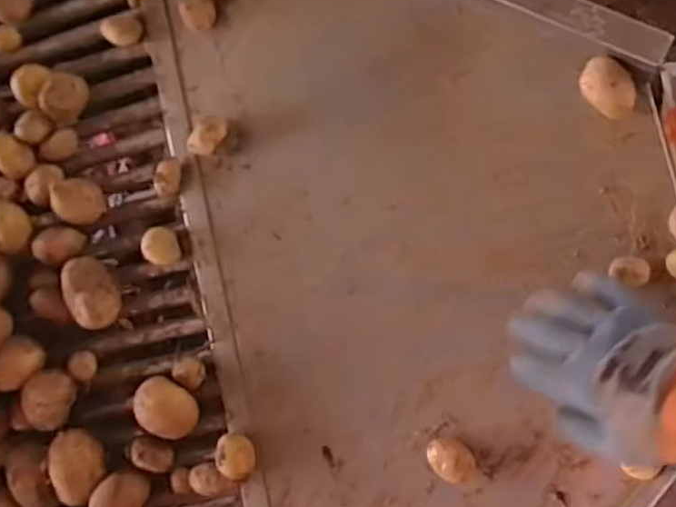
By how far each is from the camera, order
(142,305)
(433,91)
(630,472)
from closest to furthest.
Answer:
(630,472), (433,91), (142,305)

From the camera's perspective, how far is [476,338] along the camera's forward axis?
549 millimetres

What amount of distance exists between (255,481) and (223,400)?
0.265 feet

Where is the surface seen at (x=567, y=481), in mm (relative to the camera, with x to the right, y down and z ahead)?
(192, 189, 522)

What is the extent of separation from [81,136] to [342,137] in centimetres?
26.5

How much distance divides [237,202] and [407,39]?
22.1 centimetres

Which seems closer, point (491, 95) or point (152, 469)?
point (491, 95)

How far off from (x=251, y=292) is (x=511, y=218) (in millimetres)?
254

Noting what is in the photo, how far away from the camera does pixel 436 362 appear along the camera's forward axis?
1.854 ft

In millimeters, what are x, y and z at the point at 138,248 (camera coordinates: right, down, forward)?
(-192, -6, 673)

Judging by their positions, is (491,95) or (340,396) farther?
(340,396)

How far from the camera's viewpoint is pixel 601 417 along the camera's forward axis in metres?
0.41

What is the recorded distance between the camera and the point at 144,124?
2.222ft

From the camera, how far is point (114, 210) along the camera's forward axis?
2.192 ft

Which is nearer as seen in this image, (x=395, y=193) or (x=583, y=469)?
(x=583, y=469)

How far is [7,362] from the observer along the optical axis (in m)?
0.69

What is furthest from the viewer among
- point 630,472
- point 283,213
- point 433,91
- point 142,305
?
point 142,305

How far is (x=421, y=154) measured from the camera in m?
0.57

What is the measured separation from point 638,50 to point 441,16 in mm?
171

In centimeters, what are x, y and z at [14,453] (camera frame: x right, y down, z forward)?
(-31.0, 19.5, 69.4)

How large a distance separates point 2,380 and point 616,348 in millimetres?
577

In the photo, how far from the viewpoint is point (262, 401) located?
0.62m

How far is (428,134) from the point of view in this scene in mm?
562
